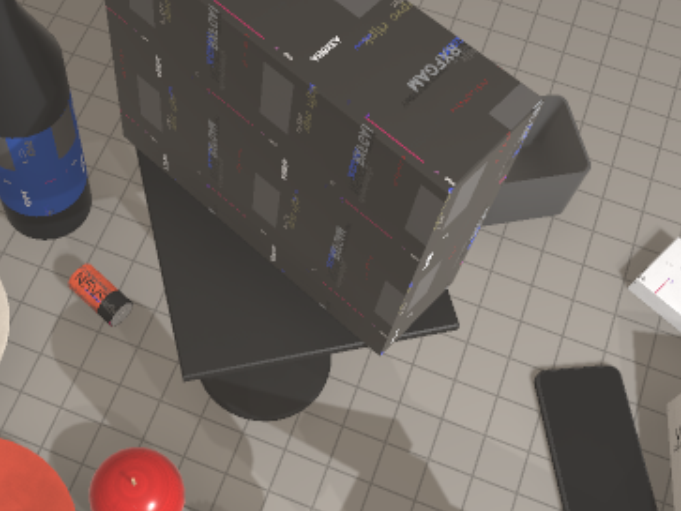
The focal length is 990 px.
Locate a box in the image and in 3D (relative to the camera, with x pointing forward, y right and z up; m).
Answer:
[302, 96], at (0.421, -0.017, 0.066)

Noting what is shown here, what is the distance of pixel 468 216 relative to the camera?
464 millimetres

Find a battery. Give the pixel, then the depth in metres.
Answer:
(100, 294), 0.774 metres

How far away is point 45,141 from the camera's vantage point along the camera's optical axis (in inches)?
27.74

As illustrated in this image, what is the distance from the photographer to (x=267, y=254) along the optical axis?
21.93 inches

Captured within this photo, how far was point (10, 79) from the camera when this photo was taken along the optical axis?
0.645 m

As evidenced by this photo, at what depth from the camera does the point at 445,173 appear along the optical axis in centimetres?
39.8

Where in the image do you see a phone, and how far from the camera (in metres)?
(597, 459), 0.780 metres

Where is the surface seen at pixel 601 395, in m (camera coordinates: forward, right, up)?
(0.805, 0.202, -0.111)

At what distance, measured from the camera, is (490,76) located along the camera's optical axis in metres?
0.423

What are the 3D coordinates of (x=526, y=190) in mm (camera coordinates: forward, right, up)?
(834, 147, 51)

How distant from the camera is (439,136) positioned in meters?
0.406

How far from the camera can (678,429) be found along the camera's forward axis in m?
0.790
